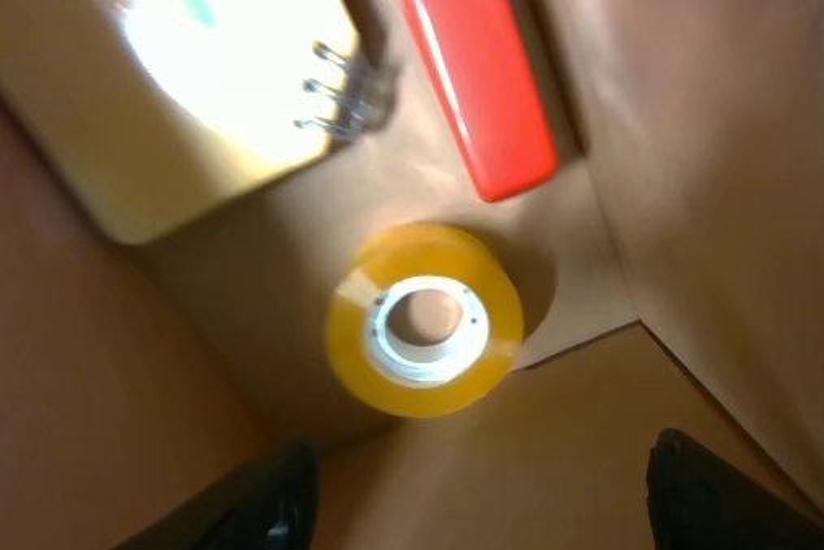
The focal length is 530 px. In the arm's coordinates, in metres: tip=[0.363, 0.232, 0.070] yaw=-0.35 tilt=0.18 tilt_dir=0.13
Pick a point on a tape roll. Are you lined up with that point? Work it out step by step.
Tape roll: pixel (413, 379)
Where the gripper would land: (439, 309)
Gap right in the image ≈ -0.010 m
Gap up in the image ≈ -0.017 m
Image right, in the arm's axes = (cos(yaw), sin(yaw)) = (cos(-0.35), sin(-0.35)) = (0.939, -0.343)
Image up, in the arm's axes = (-sin(yaw), cos(yaw)) = (0.343, 0.939)
Move = gap right × image right + gap up × image up = -0.010 × (0.939, -0.343) + (-0.017) × (0.343, 0.939) = (-0.015, -0.013) m
Goal = tip + move = (0.363, 0.232) + (-0.015, -0.013) = (0.348, 0.219) m
Length of the move = √((-0.015)² + (-0.013)²) = 0.01985 m
Lined up (within 0.02 m)? 0.01985 < 0.02, so yes
